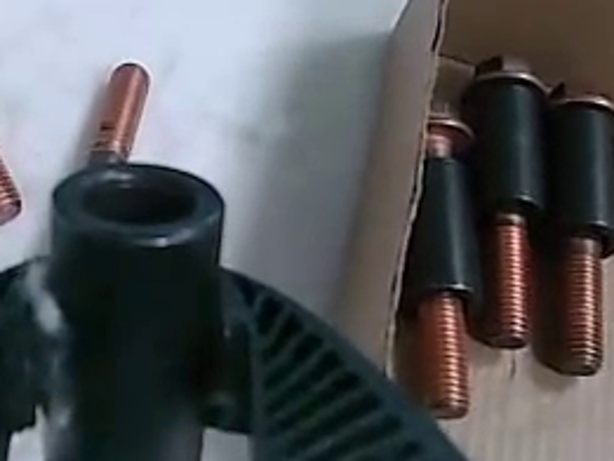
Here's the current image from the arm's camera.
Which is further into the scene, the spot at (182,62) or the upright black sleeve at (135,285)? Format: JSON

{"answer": "spot at (182,62)"}

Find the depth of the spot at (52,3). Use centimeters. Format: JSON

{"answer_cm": 26.4}

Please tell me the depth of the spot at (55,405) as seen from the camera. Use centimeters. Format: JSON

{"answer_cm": 12.0}

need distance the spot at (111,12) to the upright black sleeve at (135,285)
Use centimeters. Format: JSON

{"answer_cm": 17.3}

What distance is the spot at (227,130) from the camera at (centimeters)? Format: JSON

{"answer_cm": 25.8}

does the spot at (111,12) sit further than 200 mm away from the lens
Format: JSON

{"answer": true}

